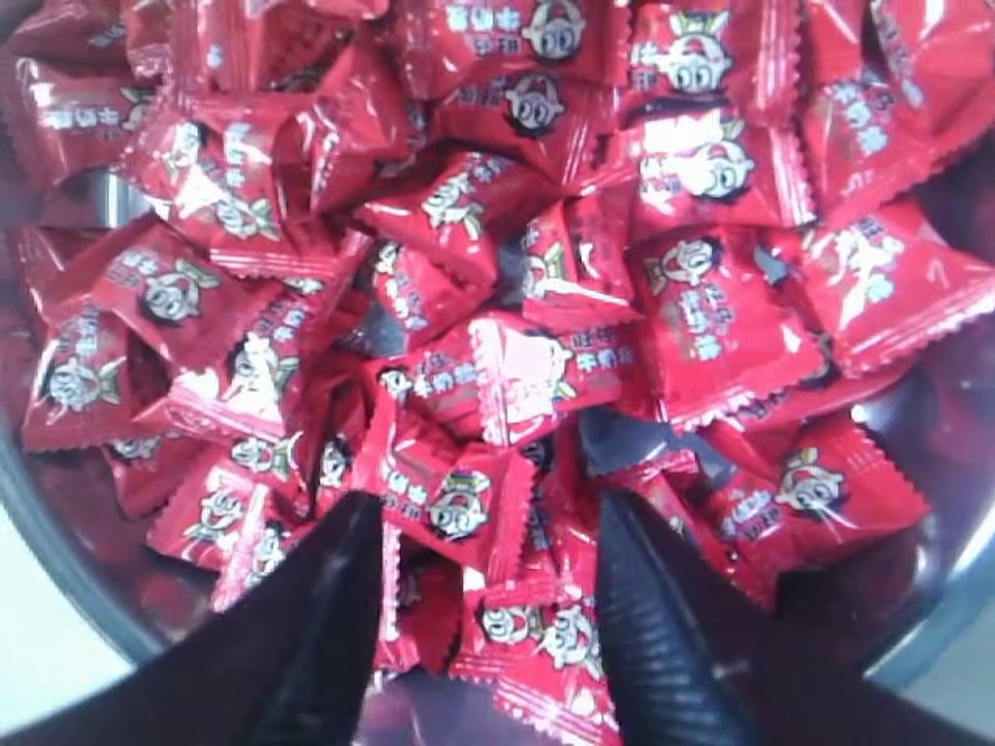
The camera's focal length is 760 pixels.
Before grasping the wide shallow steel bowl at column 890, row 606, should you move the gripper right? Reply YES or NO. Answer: YES.
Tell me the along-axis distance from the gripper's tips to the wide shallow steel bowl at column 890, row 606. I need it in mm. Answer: 6 mm.
